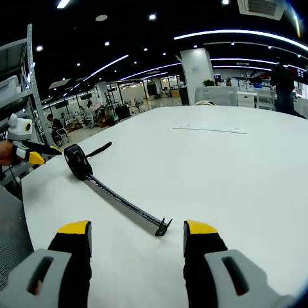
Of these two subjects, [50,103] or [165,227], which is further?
[50,103]

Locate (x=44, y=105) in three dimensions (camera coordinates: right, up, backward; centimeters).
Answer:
(-474.2, 224.5, -428.4)

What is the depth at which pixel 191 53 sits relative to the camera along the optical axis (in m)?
4.135

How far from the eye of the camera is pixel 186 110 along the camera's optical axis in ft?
2.872

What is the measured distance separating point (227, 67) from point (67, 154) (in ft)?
24.461

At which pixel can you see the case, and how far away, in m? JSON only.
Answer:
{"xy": [77, 161], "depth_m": 0.289}

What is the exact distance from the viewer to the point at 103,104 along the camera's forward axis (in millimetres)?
5339

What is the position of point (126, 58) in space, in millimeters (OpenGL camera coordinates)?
(-950, 3779, -4327)

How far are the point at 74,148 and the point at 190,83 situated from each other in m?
5.484

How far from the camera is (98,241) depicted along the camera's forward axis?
0.149 m

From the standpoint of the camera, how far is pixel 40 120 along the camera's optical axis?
0.754m

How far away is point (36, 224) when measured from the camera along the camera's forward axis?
168mm

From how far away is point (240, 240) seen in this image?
0.382ft

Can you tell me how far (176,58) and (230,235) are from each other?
6.631 meters

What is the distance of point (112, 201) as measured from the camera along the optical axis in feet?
0.734

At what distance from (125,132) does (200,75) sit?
5.160 meters

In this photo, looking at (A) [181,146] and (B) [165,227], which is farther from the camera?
(A) [181,146]

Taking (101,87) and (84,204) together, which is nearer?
(84,204)

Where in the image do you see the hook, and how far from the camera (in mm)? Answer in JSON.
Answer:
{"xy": [161, 226], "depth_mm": 147}
